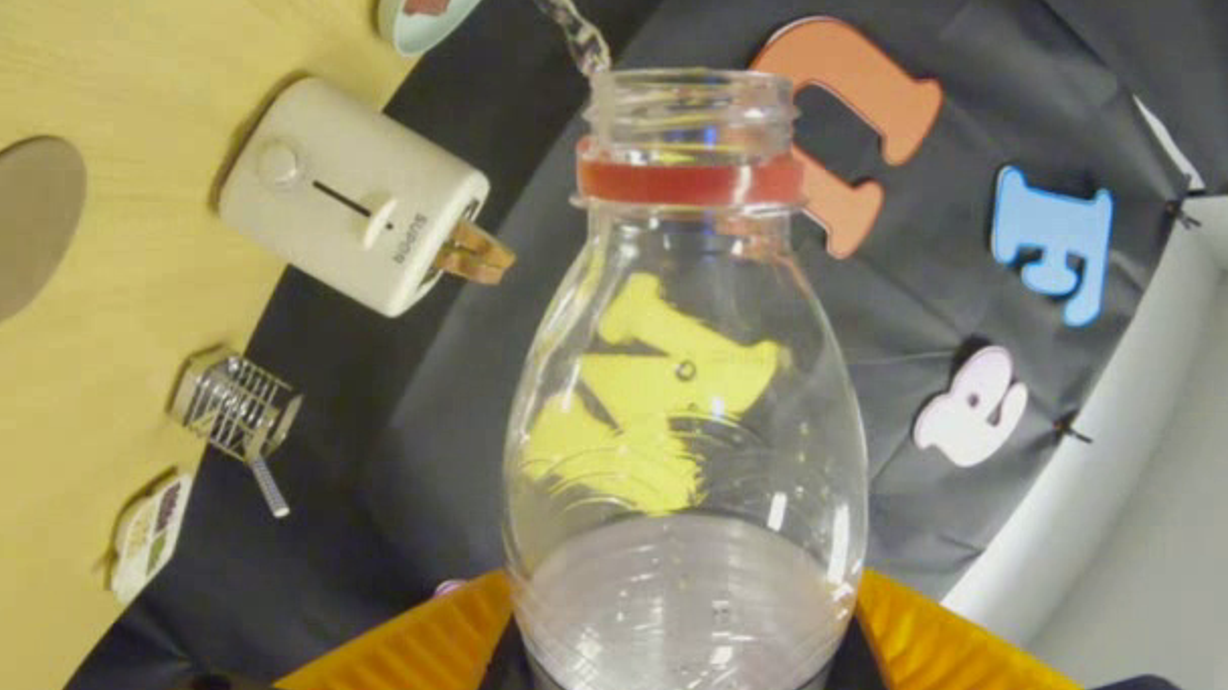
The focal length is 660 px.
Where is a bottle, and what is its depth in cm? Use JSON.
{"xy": [686, 458], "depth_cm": 8.8}
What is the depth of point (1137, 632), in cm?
128.2
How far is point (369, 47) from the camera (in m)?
0.49
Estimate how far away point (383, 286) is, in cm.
39.4
